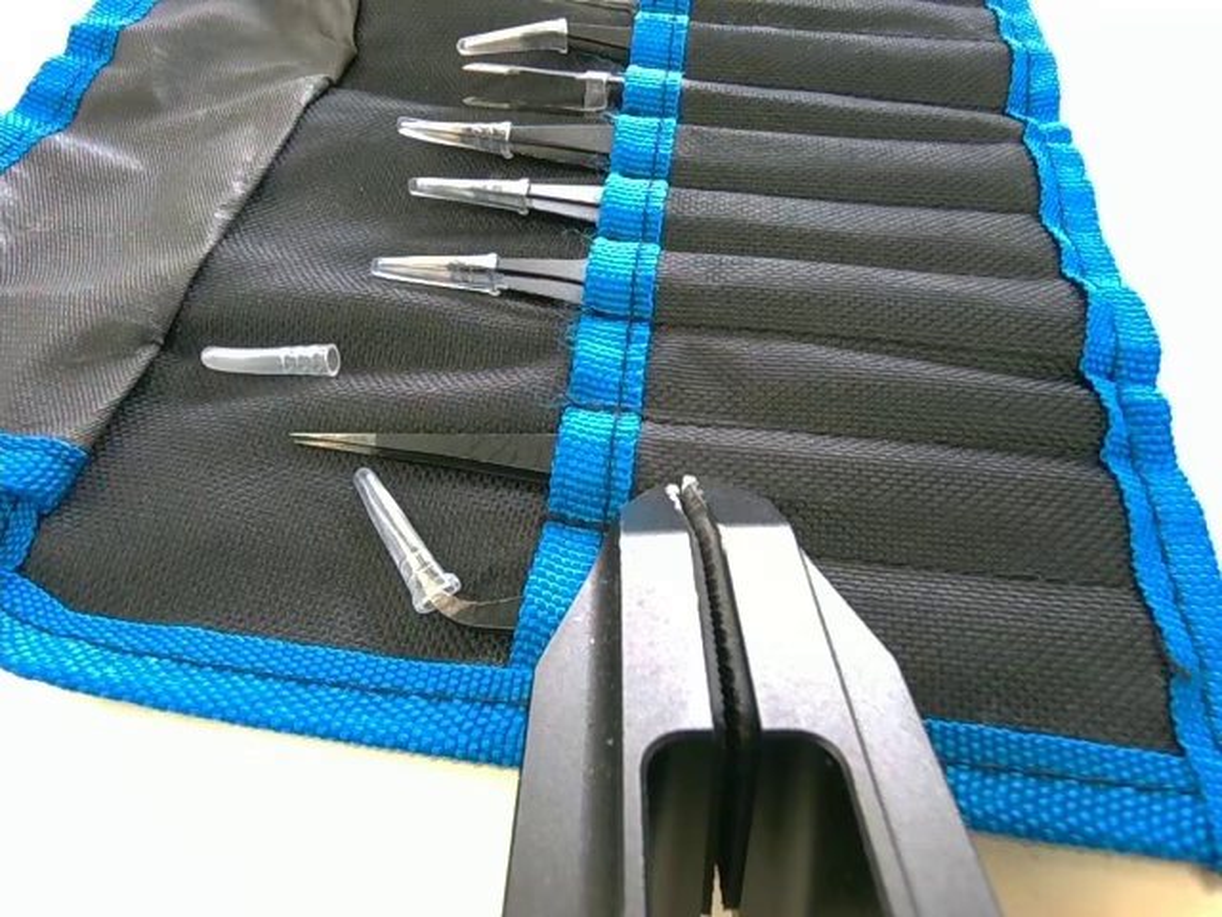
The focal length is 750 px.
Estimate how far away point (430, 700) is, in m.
0.097
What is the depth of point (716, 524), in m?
0.078
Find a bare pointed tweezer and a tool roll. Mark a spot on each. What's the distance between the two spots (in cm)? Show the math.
Bare pointed tweezer: at (524, 195), depth: about 14.8 cm
Tool roll: at (860, 314), depth: about 13.1 cm
Difference across the image: about 6.7 cm
Depth difference = 14.8 - 13.1 = 1.7 cm
Total distance = sqrt(difference across the image^2 + depth difference^2) = sqrt(6.7^2 + 1.7^2) = 6.9 cm
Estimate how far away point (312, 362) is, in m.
0.128
